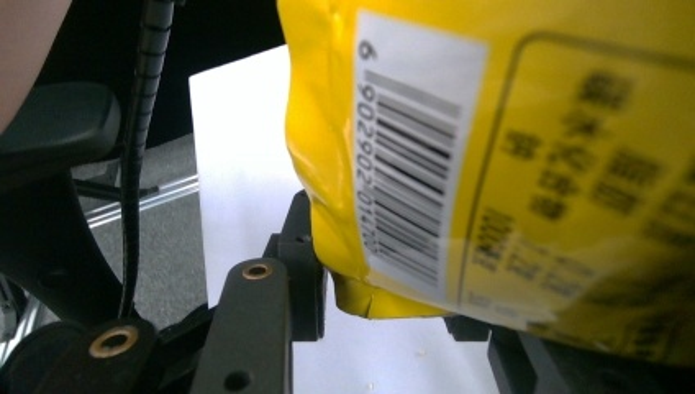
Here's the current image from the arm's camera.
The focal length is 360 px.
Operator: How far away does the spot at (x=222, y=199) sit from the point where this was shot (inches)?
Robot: 9.9
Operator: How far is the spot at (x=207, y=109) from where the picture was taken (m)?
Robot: 0.323
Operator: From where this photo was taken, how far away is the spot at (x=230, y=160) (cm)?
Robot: 27.6
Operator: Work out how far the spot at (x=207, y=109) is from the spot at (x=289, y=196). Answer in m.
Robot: 0.142
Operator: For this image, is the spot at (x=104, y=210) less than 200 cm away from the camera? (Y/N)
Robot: Y
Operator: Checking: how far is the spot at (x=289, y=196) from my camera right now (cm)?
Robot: 24.4
